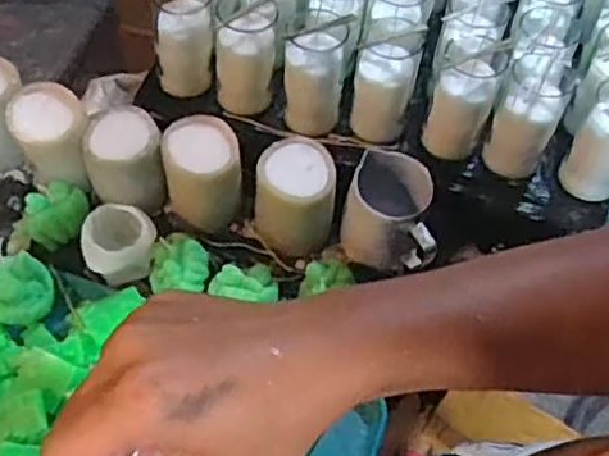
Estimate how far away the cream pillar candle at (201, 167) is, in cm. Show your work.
Endpoints: (198, 115), (211, 234)
True span ~ 13.1 cm
Apparent span = sqrt((211 - 198)**2 + (234 - 115)**2) = 120 px
Focal length ~ 750 px
Distance from the camera = focal length * true span / apparent span = 750 * 13.1 / 120 = 81.9 cm
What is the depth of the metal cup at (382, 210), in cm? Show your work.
Endpoints: (387, 150), (387, 272)
True span ~ 13.0 cm
Apparent span = 272 - 150 = 122 px
Distance from the camera = focal length * true span / apparent span = 750 * 13.0 / 122 = 79.9 cm
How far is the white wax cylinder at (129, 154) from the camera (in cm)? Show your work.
Endpoints: (124, 106), (124, 205)
True span ~ 10.8 cm
Apparent span = 205 - 106 = 99 px
Distance from the camera = focal length * true span / apparent span = 750 * 10.8 / 99 = 81.8 cm
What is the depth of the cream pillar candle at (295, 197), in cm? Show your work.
Endpoints: (297, 136), (291, 259)
True span ~ 13.4 cm
Apparent span = sqrt((297 - 291)**2 + (259 - 136)**2) = 123 px
Distance from the camera = focal length * true span / apparent span = 750 * 13.4 / 123 = 81.7 cm
